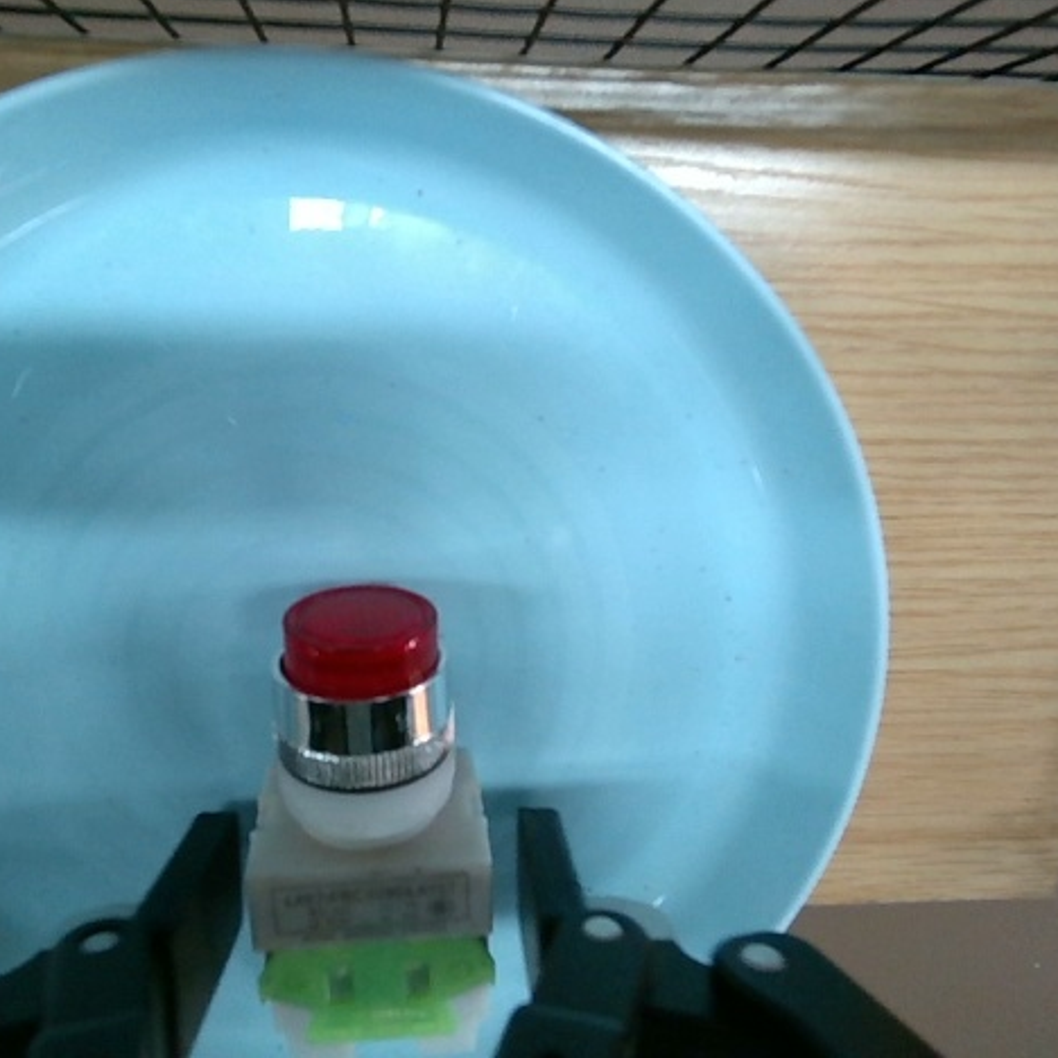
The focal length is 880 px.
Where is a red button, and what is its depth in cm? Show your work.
Location: (360, 640)
Edge pixels: (285, 643), (437, 643)
Apparent size = 437 - 285 = 152 px
Actual size ≈ 2.3 cm
Distance = focal length · actual size / apparent size = 880 · 2.3 / 152 = 13.3 cm
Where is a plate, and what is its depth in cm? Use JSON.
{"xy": [188, 340], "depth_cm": 13.7}
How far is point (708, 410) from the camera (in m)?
0.143
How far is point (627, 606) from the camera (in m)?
0.154
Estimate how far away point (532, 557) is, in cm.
15.1
